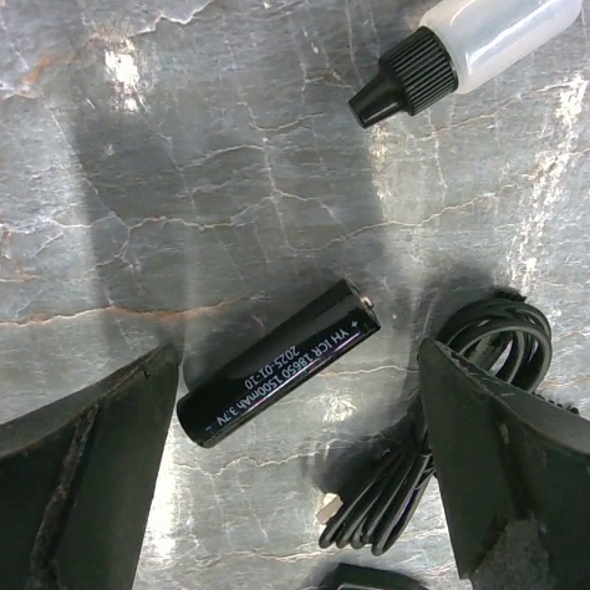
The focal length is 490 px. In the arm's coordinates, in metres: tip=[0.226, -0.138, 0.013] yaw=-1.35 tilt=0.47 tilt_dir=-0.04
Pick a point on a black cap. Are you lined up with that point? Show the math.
Black cap: pixel (415, 76)
Spot straight below the gripper: (296, 353)
Offset right in the image: about 0.026 m
Offset up in the image: about 0.077 m
Image right, in the arm's axes = (cos(yaw), sin(yaw)) = (cos(-1.35), sin(-1.35)) = (0.219, -0.976)
Image up, in the arm's axes = (-sin(yaw), cos(yaw)) = (0.976, 0.219)
Move = offset right * image right + offset up * image up = 0.026 * (0.219, -0.976) + 0.077 * (0.976, 0.219) = (0.081, -0.009) m
Goal = tip + move = (0.226, -0.138) + (0.081, -0.009) = (0.307, -0.147) m
Length of the move = sqrt(0.081^2 + (-0.009)^2) = 0.081 m
Lined up (within 0.02 m)? 0.081 >= 0.02, so no
